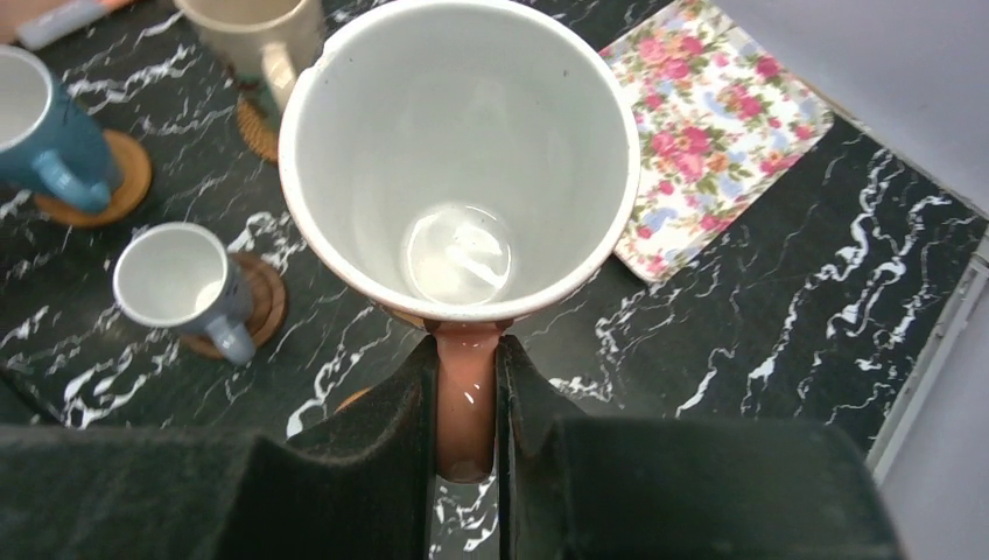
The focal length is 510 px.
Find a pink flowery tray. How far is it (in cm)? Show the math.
Position in the image: (733, 119)
Edges: (601, 52), (747, 207)
Size in pixels = √((747 − 601)² + (207 − 52)²) = 213 px
True size ≈ 21.5 cm
Distance from the camera = focal length × true size ÷ size in pixels = 510 × 21.5 ÷ 213 = 51.5 cm
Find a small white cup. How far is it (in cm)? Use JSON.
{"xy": [180, 286], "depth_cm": 34.9}
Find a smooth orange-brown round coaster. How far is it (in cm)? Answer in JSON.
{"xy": [259, 137], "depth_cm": 45.3}
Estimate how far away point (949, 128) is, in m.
0.510
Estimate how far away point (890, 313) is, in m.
0.475
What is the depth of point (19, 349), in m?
0.385
